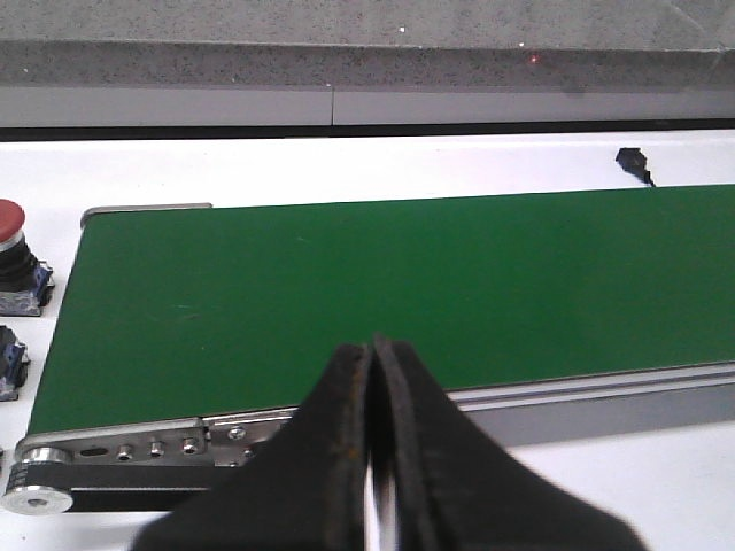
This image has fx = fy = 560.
**To reach the red button at [12, 212] from the image centre, should the gripper move away from or towards the image's left edge?**
towards

**Is a left pan the correct fix for the red button at [12, 212] being off-centre?**
yes

